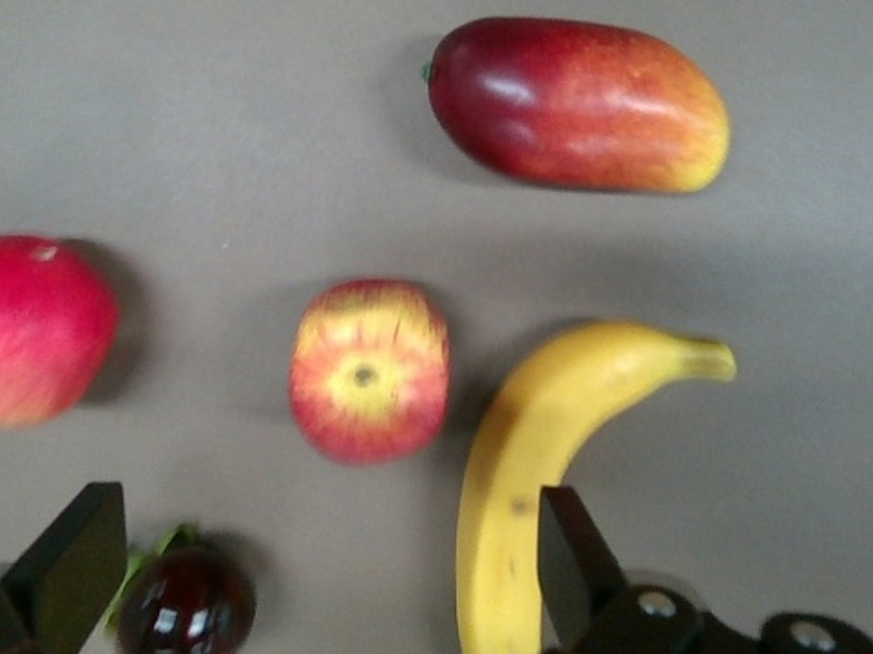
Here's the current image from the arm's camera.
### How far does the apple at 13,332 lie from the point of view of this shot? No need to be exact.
Roughly 27 centimeters.

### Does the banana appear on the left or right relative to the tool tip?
For the banana, it's right.

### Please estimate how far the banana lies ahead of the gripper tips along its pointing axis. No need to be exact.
It's 13 centimeters.

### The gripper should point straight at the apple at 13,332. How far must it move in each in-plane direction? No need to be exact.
13 centimeters left and 3 centimeters up should do it.

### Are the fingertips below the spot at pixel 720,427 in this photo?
Yes.

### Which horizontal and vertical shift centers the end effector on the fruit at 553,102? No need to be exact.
Needs 8 centimeters right and 11 centimeters up to point at the fruit at 553,102.

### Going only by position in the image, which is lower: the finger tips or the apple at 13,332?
In the image, the finger tips appear lower than the apple at 13,332.

